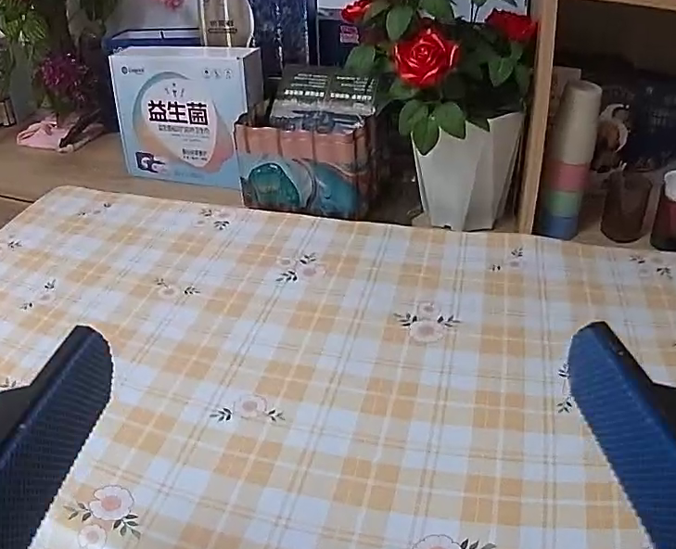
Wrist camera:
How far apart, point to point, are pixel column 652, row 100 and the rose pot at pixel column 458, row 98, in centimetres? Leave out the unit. 43.2
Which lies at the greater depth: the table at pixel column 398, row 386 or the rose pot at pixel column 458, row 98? rose pot
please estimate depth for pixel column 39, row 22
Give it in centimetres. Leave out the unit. 102.8
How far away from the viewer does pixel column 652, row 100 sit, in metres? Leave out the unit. 0.855
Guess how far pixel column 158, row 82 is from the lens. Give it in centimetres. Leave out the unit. 89.7
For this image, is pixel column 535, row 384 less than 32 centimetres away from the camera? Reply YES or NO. NO
